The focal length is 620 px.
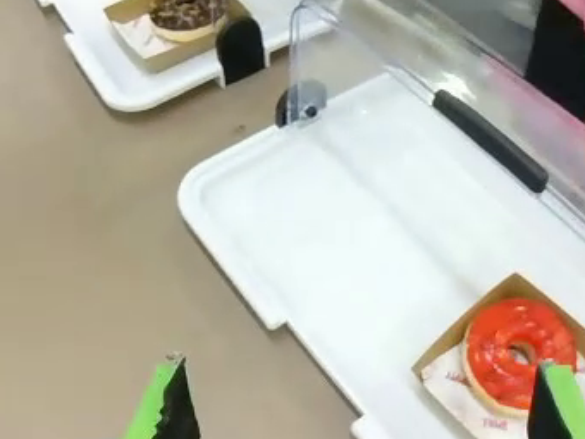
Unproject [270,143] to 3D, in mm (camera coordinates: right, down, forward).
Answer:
(-21, -73, 597)

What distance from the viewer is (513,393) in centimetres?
43.6

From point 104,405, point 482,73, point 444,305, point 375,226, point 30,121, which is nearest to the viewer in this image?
point 482,73

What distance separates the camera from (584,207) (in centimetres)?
33.1

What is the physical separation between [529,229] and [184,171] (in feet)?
1.109

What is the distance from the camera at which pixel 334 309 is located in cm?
51.3

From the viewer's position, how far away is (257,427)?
0.462m

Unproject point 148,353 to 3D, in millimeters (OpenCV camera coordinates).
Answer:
(-120, 111, 500)

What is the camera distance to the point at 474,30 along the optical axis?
7.075ft

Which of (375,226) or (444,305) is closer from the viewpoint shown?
(444,305)

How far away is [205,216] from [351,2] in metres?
0.223

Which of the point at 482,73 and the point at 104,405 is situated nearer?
the point at 482,73

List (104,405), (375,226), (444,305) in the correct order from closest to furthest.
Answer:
(104,405) → (444,305) → (375,226)

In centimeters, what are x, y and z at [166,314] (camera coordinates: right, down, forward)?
(-10.9, 8.1, 52.2)

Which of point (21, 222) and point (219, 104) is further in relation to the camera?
point (219, 104)

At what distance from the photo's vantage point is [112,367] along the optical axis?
1.618 feet

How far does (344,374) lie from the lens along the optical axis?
47.3 cm

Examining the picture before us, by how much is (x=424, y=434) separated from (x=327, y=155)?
28.7cm

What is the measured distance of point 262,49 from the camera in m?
0.677

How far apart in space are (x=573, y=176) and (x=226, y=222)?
0.316 m

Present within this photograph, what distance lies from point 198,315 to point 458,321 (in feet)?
0.704

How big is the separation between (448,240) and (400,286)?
68 mm

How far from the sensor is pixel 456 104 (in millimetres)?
380
